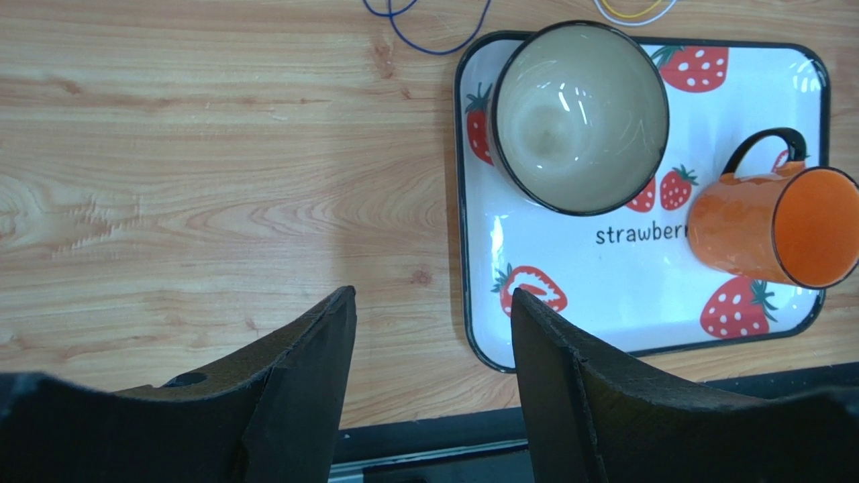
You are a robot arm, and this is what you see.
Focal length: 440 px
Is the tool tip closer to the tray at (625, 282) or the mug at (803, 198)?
tray
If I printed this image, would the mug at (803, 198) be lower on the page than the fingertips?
no
